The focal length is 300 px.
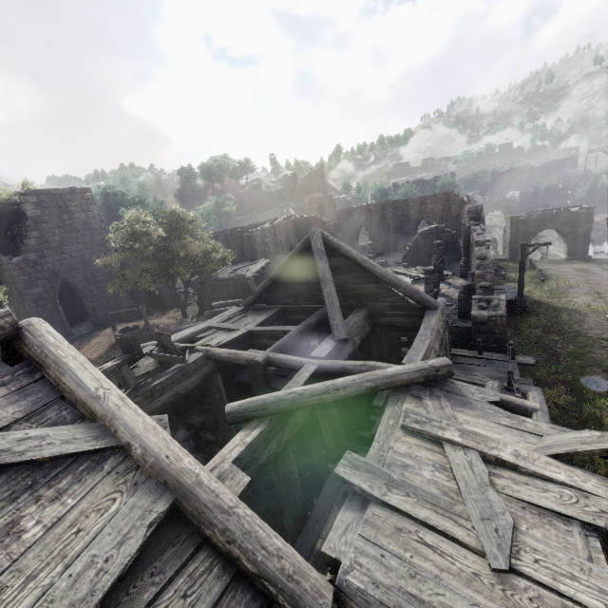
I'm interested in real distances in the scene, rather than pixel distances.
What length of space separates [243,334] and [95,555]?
873 cm

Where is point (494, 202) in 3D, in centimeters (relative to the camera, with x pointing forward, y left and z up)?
(6128, -3840, 2040)

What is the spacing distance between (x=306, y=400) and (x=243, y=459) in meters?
1.60

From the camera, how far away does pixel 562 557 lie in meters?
3.49

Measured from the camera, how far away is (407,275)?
2866 cm

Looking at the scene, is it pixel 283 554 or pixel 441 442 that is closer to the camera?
pixel 283 554

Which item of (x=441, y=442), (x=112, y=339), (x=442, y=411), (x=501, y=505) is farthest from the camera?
(x=112, y=339)

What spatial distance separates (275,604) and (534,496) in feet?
11.9

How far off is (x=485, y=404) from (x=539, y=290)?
23.7 metres

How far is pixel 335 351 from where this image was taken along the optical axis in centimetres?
909

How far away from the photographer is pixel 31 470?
3098 mm

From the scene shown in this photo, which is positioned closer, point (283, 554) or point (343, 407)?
point (283, 554)

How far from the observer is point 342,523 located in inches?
154

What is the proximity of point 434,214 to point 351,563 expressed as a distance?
4247 centimetres

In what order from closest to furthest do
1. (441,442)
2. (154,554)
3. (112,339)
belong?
1. (154,554)
2. (441,442)
3. (112,339)

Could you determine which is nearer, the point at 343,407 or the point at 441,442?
the point at 441,442

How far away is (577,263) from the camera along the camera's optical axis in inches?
1193

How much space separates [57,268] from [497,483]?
25.3 metres

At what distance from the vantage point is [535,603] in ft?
10.3

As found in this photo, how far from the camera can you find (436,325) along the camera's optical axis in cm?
979

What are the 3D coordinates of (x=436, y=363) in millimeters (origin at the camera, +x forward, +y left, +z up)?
(6477, -2823, -1265)

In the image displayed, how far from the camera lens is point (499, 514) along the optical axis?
3.87 m

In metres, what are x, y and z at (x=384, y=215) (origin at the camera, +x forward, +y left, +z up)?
(42.44, -11.21, 12.40)
